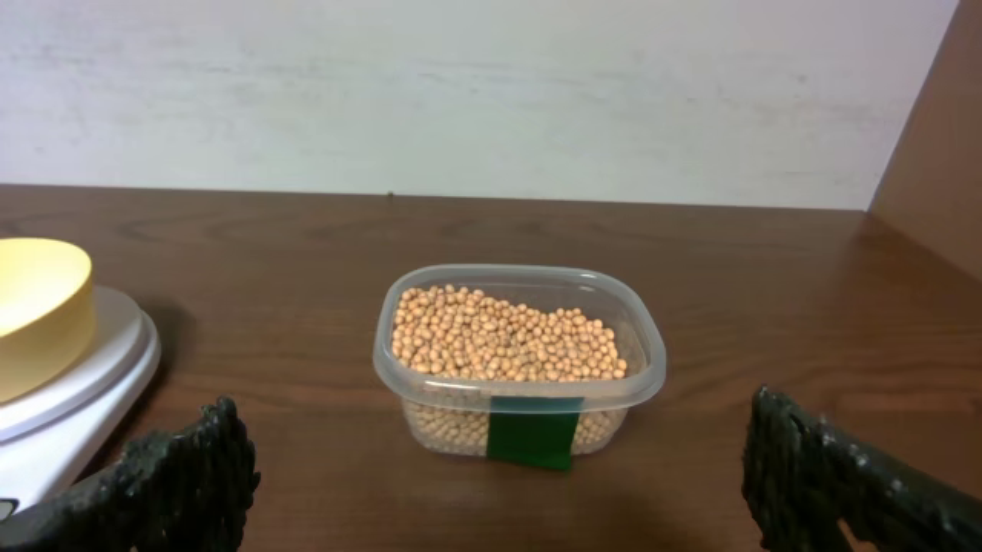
- Tell me which way, left or right, the TCP should go for the green label @ (530, 437).
- right
- Should the end effector go left or right so it's aligned with the pale yellow bowl @ (46, 267)?
- left
- How far past the fingertips, in the pointing direction, is the pale yellow bowl @ (46, 267)?
- around 20.2 cm
